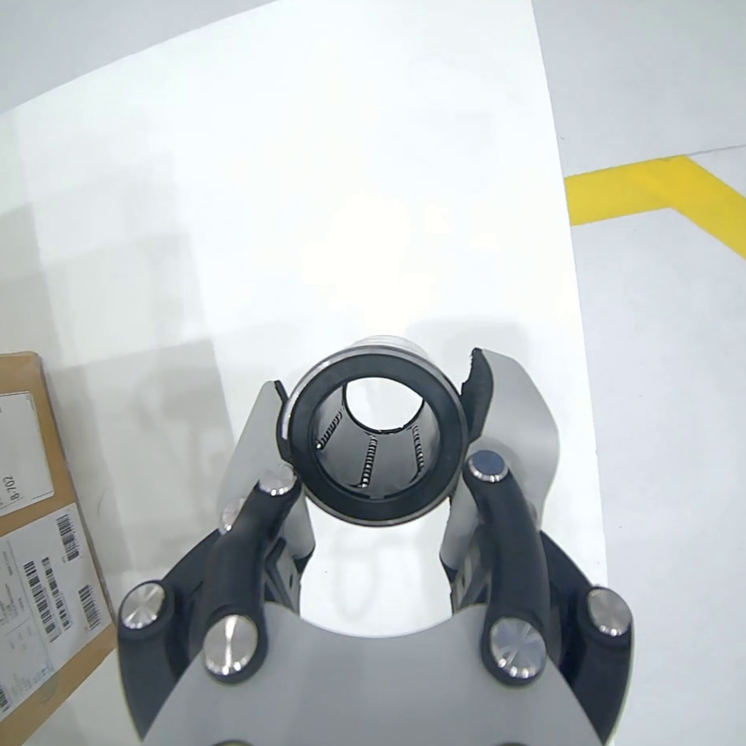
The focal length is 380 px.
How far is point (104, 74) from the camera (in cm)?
22.6
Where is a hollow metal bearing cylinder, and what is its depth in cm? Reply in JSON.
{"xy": [362, 473], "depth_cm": 11.2}
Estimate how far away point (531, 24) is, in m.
0.19
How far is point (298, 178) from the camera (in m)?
0.22
